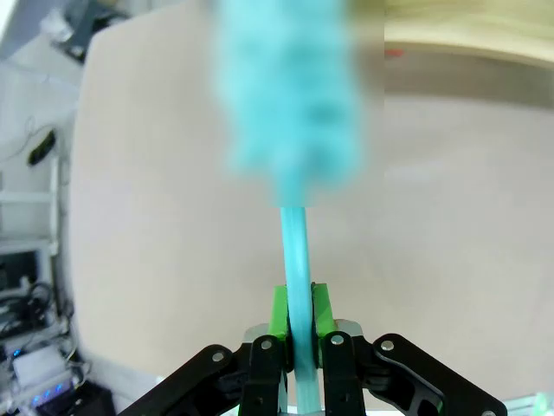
Tell me the distance from the viewpoint to the spot at x=195, y=323.
A) 42.0 cm
B) 25.5 cm
-> A) 42.0 cm
Tell me the distance from the camera to the teal duster located at x=290, y=95.
A) 5.6 cm
B) 10.9 cm
-> B) 10.9 cm
Please estimate how far the spot at x=39, y=308 lies from the teal duster located at x=290, y=95.
A) 202.2 cm
B) 131.9 cm
-> A) 202.2 cm
Of the spot at x=39, y=308 and the spot at x=380, y=127, is the latter farther from the camera?
A) No
B) Yes
-> A) No
